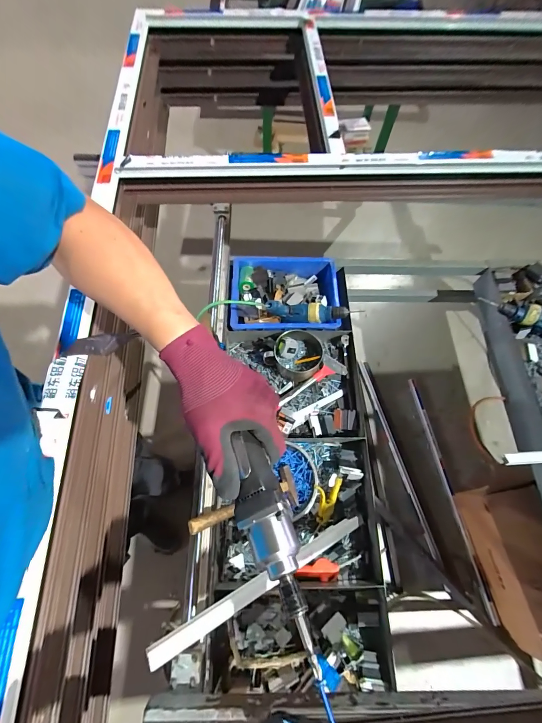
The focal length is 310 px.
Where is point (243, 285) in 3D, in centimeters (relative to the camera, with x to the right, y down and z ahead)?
(-9.1, -25.2, 102.2)

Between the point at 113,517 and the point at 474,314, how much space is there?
187.8cm

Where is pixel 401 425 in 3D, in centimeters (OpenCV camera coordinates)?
(63.6, 31.3, 151.3)

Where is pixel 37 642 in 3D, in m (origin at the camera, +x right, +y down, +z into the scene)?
(-0.257, 0.309, 0.342)

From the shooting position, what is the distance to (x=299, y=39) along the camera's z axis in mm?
908

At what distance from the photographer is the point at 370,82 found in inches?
39.13

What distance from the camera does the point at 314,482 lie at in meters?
0.835

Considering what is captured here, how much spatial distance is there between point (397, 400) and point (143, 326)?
4.619 ft

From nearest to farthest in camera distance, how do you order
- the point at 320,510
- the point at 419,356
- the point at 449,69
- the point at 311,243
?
1. the point at 320,510
2. the point at 449,69
3. the point at 419,356
4. the point at 311,243

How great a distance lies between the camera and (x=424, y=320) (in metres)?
1.617

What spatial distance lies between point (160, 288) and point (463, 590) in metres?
1.566

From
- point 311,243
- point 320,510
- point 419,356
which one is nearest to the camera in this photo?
point 320,510

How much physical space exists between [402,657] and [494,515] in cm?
62.1

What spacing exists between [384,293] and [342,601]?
106.6 centimetres

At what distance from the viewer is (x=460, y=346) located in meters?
1.712

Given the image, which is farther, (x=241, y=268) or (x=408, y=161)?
(x=241, y=268)

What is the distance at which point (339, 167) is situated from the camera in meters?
0.613

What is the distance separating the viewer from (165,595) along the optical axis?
1.136 meters

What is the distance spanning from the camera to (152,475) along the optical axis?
0.726m

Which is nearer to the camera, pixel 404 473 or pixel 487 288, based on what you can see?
pixel 487 288

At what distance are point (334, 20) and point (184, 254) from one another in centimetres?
113.4

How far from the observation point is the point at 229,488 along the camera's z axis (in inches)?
10.92
